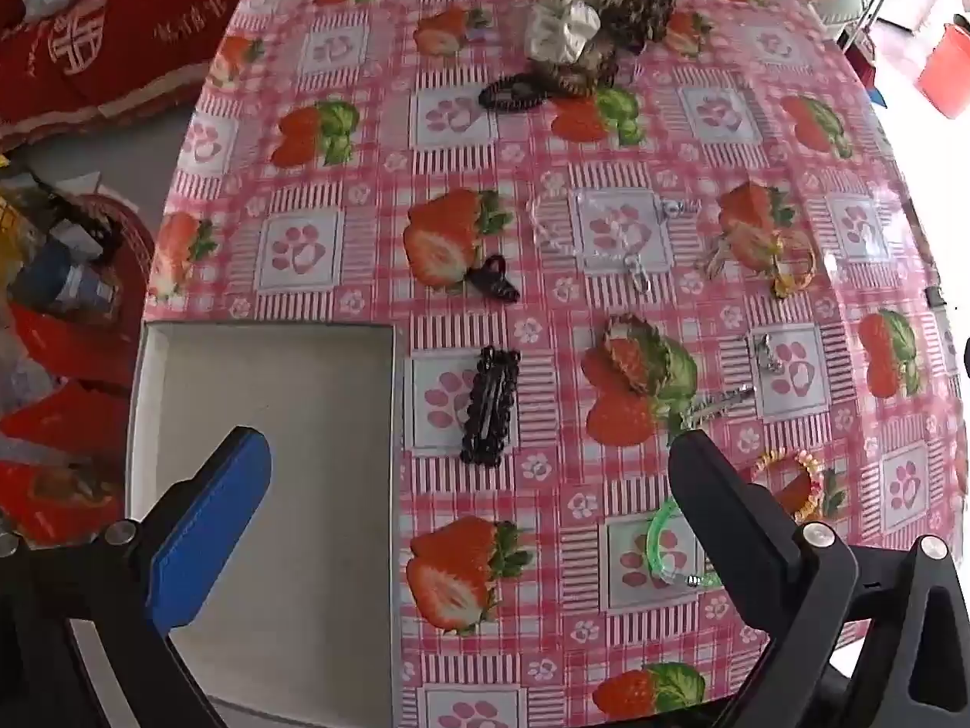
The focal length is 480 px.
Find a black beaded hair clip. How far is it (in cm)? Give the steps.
Location: (485, 437)
Endpoints: (480, 464), (501, 349)
Apparent size = √((501 - 480)² + (464 - 349)²) = 117 px
True size ≈ 7.7 cm
Depth = focal length · true size / apparent size = 480 · 7.7 / 117 = 31.6 cm
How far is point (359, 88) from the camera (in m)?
0.417
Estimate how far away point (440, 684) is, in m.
0.243
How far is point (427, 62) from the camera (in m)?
0.422
